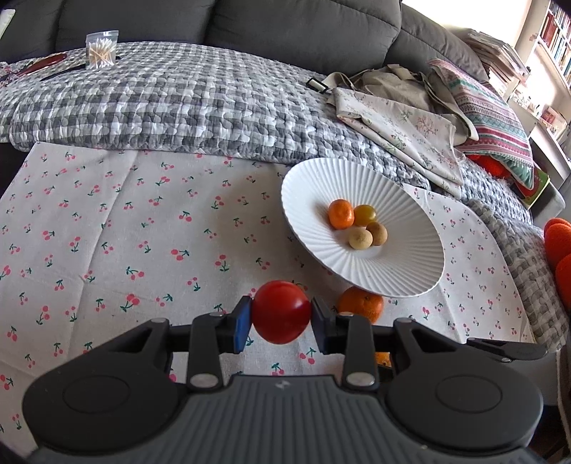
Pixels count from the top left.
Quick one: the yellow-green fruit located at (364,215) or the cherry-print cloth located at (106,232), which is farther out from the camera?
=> yellow-green fruit
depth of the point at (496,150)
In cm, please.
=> 48.8
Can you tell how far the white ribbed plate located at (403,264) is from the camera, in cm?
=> 28.6
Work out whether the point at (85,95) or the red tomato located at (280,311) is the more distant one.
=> point at (85,95)
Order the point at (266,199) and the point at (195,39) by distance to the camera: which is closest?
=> point at (266,199)
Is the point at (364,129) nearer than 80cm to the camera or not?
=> yes
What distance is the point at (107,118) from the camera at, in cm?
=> 28.2
